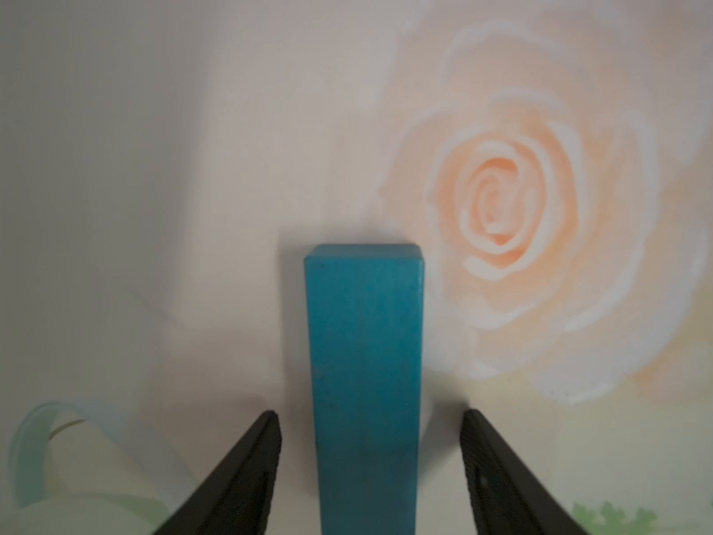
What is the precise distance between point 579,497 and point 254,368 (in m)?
0.12

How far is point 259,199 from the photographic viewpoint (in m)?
0.08

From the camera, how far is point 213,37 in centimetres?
7.5

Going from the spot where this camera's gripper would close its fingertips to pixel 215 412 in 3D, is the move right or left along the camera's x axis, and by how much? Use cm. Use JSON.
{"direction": "left", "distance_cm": 5.3}

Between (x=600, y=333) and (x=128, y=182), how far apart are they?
0.465 feet

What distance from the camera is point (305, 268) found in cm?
7.7

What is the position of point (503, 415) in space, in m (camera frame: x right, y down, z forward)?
(0.048, 0.045, 0.096)

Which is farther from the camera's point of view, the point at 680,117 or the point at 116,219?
the point at 116,219

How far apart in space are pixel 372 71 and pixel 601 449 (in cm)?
12.7

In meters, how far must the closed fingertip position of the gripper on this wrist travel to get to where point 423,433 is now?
0.02

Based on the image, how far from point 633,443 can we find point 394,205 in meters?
0.10

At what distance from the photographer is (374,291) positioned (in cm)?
7.7

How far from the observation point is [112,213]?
0.09 meters

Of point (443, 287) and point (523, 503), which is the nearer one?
point (523, 503)

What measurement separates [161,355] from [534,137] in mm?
125

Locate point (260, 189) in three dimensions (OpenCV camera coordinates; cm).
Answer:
(-2.6, -2.0, 8.3)

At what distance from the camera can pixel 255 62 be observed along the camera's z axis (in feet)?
0.24

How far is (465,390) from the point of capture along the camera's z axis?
0.09m

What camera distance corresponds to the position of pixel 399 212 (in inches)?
3.24

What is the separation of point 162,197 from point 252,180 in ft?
0.09

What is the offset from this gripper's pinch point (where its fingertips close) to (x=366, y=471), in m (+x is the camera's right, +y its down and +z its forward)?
(-0.003, 0.011, -0.002)

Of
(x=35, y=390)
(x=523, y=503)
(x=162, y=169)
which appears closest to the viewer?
(x=523, y=503)

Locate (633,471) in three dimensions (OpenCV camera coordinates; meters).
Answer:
(0.090, 0.062, 0.093)

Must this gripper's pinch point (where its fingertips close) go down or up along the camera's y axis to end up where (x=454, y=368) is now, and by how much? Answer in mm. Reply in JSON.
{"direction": "up", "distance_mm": 19}

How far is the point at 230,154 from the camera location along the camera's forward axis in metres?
0.08

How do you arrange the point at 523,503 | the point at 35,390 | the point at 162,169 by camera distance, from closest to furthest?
1. the point at 523,503
2. the point at 162,169
3. the point at 35,390

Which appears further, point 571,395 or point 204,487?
point 571,395
